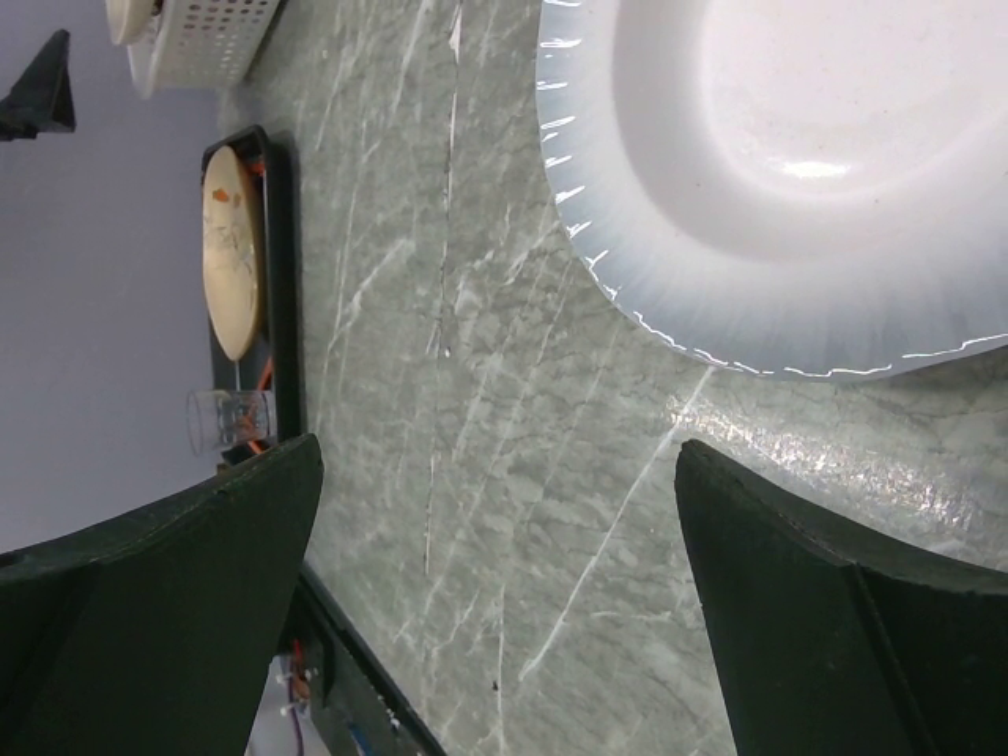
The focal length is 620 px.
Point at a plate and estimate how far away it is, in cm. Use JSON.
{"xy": [232, 213], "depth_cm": 63.1}
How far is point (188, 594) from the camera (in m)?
0.091
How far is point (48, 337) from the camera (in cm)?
67.5
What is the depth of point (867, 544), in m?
0.083
